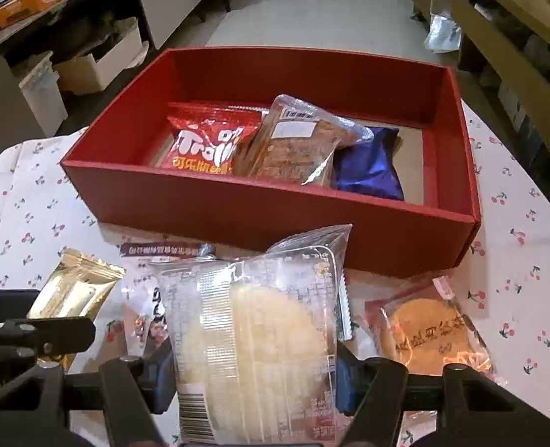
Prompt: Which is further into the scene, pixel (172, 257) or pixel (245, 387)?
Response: pixel (172, 257)

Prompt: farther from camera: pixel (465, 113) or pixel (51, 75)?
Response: pixel (51, 75)

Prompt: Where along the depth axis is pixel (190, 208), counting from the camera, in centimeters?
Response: 24.0

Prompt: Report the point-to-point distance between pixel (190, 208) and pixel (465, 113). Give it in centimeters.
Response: 31.6

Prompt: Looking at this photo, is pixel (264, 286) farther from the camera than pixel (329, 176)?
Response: No

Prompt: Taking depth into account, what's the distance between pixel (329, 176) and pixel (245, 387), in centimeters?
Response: 18.2

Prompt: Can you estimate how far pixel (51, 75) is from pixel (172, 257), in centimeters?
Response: 63.3

